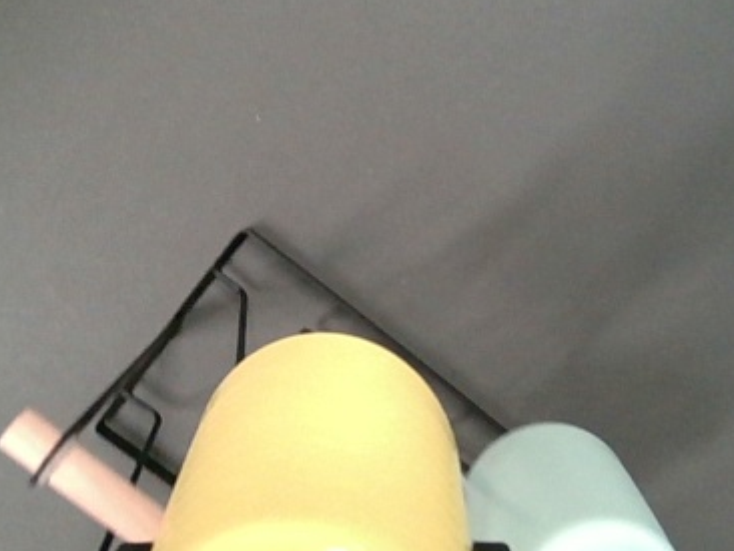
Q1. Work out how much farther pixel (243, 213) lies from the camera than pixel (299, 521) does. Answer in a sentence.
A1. Pixel (243, 213) is 26.7 centimetres farther back.

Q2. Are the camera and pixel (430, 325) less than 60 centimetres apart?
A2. Yes

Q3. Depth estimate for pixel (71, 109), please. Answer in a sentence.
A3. Pixel (71, 109) sits about 37.6 centimetres away.

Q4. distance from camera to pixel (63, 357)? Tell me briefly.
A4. 39.4 centimetres.

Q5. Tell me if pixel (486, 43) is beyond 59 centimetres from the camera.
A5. No

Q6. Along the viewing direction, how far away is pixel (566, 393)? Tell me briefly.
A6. 40.7 centimetres.

